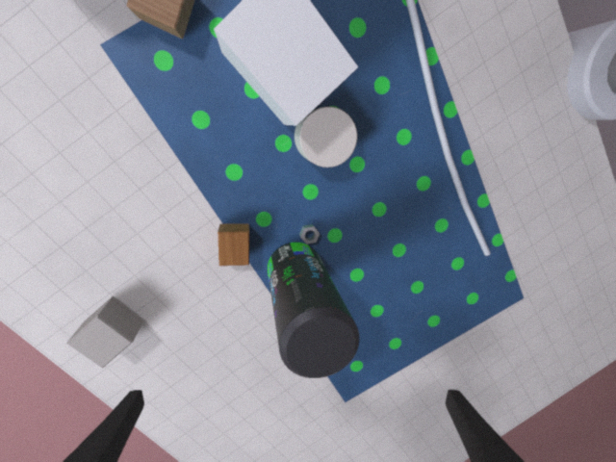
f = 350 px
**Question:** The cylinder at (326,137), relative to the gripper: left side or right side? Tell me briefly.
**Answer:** Hmm, right.

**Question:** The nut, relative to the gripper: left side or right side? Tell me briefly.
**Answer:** Hmm, right.

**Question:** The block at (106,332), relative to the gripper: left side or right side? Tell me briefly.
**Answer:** Hmm, left.

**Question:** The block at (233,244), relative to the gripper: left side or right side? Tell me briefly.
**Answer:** Hmm, left.

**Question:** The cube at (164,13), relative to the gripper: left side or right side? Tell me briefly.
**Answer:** Hmm, left.

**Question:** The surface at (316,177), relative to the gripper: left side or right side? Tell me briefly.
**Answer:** Hmm, right.

